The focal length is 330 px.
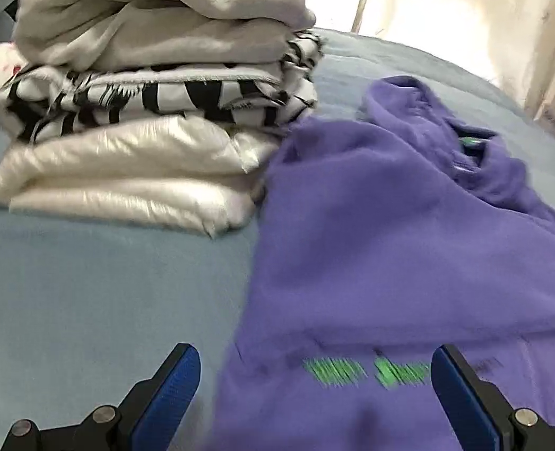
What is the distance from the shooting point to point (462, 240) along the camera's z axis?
0.839 feet

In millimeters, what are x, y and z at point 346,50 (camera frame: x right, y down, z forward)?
(169, -468, 760)

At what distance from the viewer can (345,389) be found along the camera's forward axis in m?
0.160

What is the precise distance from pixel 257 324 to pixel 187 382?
85mm

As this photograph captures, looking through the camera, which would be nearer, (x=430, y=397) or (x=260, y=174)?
(x=430, y=397)

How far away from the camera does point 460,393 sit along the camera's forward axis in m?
0.074

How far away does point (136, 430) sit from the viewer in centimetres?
6.3

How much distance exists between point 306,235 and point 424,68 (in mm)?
836

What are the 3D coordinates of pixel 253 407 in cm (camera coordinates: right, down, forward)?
(-1.4, 9.1, 14.7)

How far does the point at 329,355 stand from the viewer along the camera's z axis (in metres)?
0.175

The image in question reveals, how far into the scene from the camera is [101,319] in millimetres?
184

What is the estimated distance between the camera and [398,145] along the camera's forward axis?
24.3 cm

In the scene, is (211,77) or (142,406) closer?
(142,406)

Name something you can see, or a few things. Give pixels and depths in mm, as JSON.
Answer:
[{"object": "grey-blue bed", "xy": [49, 284], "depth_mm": 197}, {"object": "purple hoodie", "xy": [399, 273], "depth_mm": 221}]

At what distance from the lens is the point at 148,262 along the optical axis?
22.4 centimetres

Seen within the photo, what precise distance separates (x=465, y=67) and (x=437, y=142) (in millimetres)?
1045

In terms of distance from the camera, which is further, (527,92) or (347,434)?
(527,92)

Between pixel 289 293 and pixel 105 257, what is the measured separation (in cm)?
14.2
